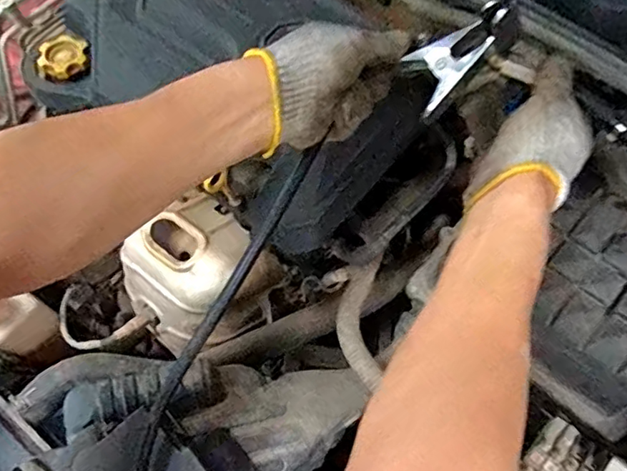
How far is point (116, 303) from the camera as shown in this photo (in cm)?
105.2

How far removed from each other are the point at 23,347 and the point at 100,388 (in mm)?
270

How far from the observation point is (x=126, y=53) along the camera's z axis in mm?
669

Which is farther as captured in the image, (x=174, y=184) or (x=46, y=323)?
(x=46, y=323)

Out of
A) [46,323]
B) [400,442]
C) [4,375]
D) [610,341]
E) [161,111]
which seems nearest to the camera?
[400,442]

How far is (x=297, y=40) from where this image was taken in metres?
0.42

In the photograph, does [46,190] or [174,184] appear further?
[174,184]

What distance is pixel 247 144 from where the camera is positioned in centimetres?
41.5

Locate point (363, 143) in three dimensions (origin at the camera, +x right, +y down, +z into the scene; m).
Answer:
(0.051, -0.092, 0.554)

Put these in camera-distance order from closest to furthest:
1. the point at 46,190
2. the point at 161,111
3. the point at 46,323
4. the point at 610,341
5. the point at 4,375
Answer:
the point at 46,190 < the point at 161,111 < the point at 610,341 < the point at 4,375 < the point at 46,323

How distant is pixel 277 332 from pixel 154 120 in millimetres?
344

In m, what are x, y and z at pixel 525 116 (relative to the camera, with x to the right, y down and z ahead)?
(0.163, -0.091, 0.416)

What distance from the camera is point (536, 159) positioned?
39.0 cm

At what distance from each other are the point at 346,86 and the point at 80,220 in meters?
0.22

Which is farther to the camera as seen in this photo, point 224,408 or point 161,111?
point 224,408

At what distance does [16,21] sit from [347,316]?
65.7cm

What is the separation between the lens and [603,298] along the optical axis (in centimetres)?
48.2

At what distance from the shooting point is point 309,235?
0.58 m

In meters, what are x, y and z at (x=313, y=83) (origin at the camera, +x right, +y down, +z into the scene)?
(0.001, -0.113, 0.419)

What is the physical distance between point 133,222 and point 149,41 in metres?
0.36

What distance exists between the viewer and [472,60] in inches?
17.85

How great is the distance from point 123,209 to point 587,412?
1.570ft

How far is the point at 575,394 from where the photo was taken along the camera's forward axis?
1.746ft
